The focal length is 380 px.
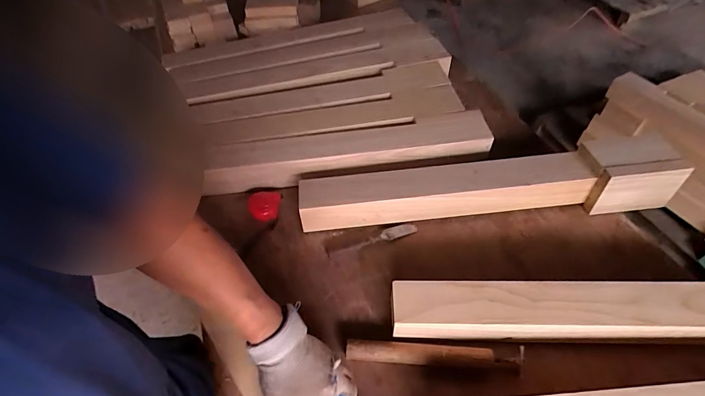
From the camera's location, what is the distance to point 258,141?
0.874 m

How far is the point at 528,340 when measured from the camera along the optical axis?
2.070 ft

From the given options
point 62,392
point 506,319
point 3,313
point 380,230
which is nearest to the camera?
point 3,313

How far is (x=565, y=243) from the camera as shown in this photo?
758 mm

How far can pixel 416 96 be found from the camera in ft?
3.082

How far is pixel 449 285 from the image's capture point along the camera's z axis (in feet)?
2.070

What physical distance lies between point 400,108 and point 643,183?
50.1 centimetres

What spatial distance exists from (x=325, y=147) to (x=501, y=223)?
401mm

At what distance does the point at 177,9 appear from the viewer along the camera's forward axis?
1.323 m

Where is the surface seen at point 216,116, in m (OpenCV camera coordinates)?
(-0.337, -0.201, 0.937)

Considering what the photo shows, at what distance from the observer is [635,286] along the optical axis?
2.019 ft

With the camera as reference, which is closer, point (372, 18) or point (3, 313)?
point (3, 313)

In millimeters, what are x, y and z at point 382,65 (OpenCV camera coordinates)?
(79, -357, 1036)

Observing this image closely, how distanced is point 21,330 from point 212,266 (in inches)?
9.87

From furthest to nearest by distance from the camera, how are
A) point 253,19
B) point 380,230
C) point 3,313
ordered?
1. point 253,19
2. point 380,230
3. point 3,313

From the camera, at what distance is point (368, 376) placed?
24.21 inches

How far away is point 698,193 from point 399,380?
1.504 metres

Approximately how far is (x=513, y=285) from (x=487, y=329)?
0.273ft

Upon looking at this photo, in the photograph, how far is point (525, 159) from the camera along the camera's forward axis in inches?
31.70

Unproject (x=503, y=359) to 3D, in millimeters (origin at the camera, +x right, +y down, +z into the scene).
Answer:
(238, 255, 617)

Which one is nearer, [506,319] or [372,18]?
[506,319]

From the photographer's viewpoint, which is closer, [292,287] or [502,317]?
[502,317]

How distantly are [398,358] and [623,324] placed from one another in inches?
13.30
